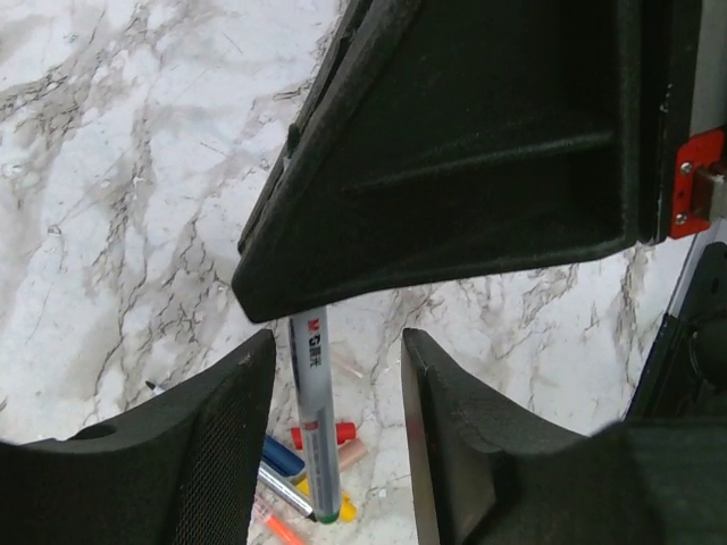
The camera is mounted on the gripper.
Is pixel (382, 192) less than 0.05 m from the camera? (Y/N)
N.
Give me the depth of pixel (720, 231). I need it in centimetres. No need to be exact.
Roughly 45 cm.
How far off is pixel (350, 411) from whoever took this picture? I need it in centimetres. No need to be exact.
Roughly 33 cm.
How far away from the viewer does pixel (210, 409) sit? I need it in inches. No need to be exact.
Roughly 3 in.
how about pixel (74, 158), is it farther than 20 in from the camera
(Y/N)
N.
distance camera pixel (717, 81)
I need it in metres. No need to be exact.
Roughly 0.07 m.
